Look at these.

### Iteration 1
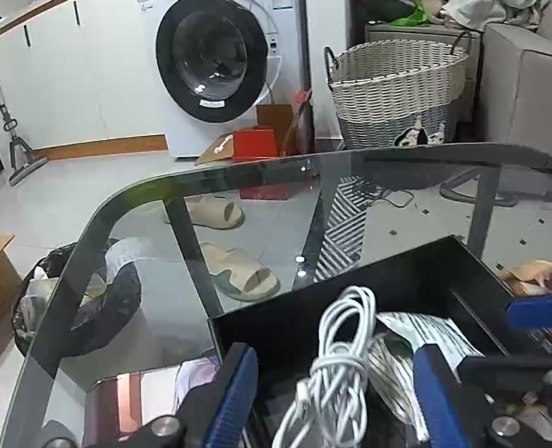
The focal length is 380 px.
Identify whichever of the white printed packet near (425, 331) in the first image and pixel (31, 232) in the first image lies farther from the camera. Pixel (31, 232) in the first image.

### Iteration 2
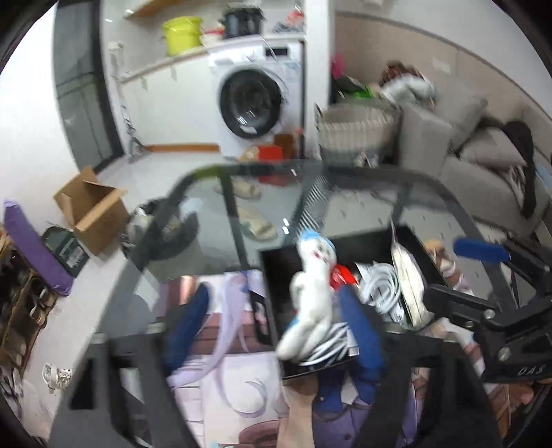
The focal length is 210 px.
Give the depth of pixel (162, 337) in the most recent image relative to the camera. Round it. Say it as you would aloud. Six centimetres.
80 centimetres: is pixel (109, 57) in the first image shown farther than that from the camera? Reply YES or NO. YES.
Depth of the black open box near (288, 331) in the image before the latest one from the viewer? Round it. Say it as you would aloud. Twenty-four centimetres.
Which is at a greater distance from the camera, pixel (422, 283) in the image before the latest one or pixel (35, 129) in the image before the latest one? Pixel (35, 129) in the image before the latest one.
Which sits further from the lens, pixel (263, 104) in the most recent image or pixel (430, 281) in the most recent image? Pixel (263, 104) in the most recent image.
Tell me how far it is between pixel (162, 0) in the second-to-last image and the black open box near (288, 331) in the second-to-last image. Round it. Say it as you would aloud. One hundred thirty-five centimetres.
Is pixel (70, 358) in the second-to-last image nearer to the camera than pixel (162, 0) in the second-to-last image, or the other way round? Pixel (70, 358) in the second-to-last image.
